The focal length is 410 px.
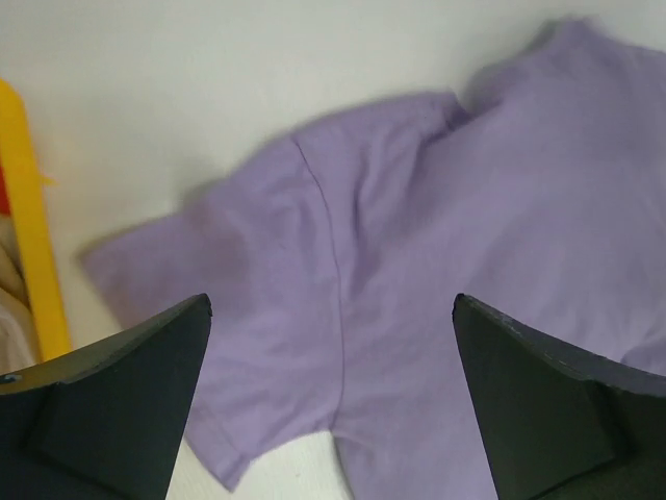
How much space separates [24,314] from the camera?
0.734 feet

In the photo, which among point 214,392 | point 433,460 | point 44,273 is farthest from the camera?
point 433,460

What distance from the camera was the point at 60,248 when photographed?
255 millimetres

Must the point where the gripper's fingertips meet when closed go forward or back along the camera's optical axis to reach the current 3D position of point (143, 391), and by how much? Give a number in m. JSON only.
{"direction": "back", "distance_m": 0.053}

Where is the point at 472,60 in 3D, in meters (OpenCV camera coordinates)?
(0.113, -0.163, 0.340)

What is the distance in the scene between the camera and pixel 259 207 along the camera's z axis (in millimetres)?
294

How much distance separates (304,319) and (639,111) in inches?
16.12

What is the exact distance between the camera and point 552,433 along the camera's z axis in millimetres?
81

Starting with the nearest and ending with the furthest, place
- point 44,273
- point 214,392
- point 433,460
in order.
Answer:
point 44,273
point 214,392
point 433,460

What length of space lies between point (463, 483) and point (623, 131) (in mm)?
384

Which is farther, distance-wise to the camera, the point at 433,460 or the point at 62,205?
the point at 433,460

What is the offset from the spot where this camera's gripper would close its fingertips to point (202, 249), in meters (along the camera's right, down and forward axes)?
(-0.093, -0.021, 0.134)

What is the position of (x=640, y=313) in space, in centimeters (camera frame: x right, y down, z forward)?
(31.8, 6.1, 42.4)

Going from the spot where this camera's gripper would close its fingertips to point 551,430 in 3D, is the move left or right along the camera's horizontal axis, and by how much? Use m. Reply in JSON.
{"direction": "right", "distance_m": 0.045}

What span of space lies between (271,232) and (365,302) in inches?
3.66

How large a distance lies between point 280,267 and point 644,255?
39.5 centimetres

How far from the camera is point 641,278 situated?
430mm

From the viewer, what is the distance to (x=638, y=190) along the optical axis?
0.43 meters

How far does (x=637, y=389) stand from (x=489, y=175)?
31.3 centimetres

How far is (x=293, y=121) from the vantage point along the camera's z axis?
0.30 m

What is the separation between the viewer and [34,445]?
0.06 meters

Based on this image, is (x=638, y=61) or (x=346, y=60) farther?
(x=638, y=61)

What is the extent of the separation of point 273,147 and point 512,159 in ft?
0.69

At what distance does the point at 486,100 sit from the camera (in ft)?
1.13

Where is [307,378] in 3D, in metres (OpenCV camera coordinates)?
(-0.023, 0.095, 0.314)

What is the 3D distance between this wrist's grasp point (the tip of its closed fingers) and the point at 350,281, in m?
0.17

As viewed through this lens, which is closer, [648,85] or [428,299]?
[428,299]
